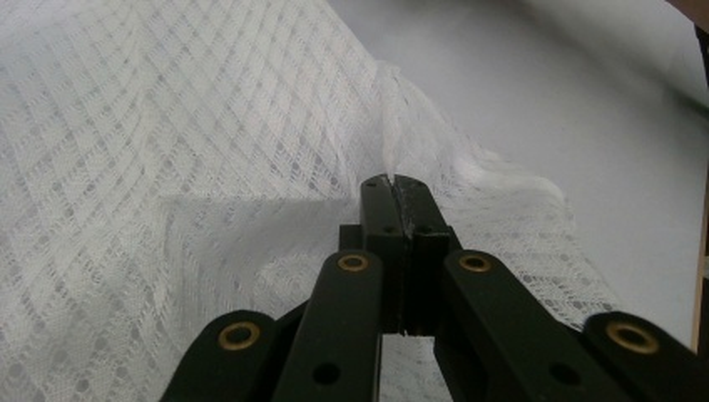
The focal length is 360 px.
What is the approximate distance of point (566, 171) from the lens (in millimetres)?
179

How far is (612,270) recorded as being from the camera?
16.9 centimetres

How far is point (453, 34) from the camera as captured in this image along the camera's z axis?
0.192 meters

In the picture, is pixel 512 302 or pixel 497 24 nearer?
pixel 512 302

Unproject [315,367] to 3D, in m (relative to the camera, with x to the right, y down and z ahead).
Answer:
(-0.006, 0.023, 0.051)

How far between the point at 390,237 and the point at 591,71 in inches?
8.34

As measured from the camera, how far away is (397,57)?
17.2 centimetres

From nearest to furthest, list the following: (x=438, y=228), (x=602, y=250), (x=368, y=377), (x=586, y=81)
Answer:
1. (x=368, y=377)
2. (x=438, y=228)
3. (x=602, y=250)
4. (x=586, y=81)

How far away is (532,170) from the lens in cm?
17.1

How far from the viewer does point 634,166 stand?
0.664 ft

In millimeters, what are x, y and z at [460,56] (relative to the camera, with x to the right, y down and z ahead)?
(55, -75, 187)

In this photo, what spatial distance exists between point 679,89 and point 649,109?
4.5 cm

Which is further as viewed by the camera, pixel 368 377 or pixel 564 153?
pixel 564 153

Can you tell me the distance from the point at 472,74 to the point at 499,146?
0.041m

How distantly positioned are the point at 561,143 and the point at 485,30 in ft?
0.245

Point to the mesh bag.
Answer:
[168, 168]

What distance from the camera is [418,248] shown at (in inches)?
3.20

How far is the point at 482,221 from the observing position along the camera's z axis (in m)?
0.151
